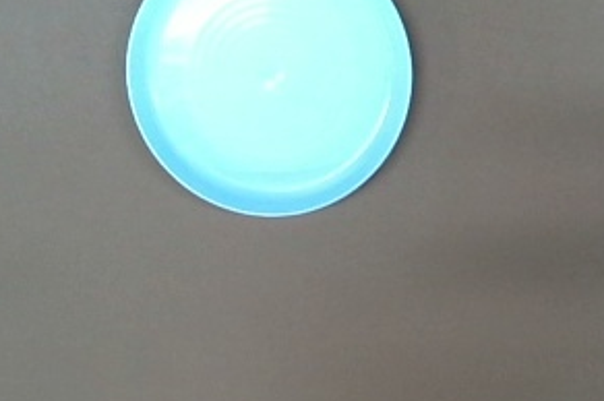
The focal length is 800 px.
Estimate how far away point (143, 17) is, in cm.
51.4
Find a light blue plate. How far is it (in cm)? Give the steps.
Pixel: (269, 44)
Edges: (127, 73), (410, 73)
Apparent size = 410 - 127 = 283 px
True size ≈ 18.4 cm
Distance = focal length · true size / apparent size = 800 · 18.4 / 283 = 52.0 cm
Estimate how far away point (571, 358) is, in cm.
58.4
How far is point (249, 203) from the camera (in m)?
0.543
